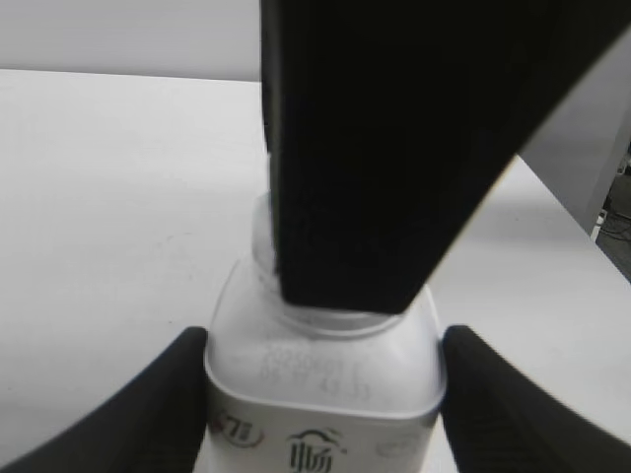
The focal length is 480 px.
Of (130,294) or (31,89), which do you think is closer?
(130,294)

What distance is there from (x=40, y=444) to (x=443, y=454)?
16.1cm

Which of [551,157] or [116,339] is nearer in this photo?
[116,339]

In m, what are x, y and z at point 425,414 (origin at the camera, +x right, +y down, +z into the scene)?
(0.023, 0.041, 0.103)

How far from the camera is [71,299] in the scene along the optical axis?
26.1cm

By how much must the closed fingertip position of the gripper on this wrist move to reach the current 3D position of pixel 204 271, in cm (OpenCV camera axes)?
(-6.8, -0.5, 16.6)

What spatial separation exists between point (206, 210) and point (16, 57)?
0.380 m

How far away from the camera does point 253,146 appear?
0.429 m

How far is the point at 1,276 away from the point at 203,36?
37.0 centimetres

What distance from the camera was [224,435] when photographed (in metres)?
0.108

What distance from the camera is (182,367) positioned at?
0.098 meters

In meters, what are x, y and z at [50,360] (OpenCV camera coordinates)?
(-0.123, 0.065, 0.227)

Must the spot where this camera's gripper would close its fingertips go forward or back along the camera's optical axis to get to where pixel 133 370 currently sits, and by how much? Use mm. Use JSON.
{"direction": "forward", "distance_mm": 106}

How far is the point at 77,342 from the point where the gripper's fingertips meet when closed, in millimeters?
168

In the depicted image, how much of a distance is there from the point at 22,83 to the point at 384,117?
1.887ft

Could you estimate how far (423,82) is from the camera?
59 millimetres

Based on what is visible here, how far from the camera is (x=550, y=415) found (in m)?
0.080

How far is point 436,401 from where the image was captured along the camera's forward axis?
0.105 metres

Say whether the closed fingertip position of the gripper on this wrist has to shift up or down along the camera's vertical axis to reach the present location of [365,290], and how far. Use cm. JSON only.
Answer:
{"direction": "up", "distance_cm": 2.2}

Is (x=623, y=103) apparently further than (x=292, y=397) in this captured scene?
Yes

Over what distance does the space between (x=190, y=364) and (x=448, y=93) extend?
0.244 ft

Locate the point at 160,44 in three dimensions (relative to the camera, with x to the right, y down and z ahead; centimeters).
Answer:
(-17.6, -19.9, 55.3)

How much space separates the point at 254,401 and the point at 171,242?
0.729 ft

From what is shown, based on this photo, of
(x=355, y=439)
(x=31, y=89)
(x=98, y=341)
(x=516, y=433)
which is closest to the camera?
(x=516, y=433)

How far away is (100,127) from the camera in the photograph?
440 millimetres

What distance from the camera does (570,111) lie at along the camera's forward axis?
0.607 metres

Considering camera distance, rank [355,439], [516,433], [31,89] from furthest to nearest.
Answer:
1. [31,89]
2. [355,439]
3. [516,433]
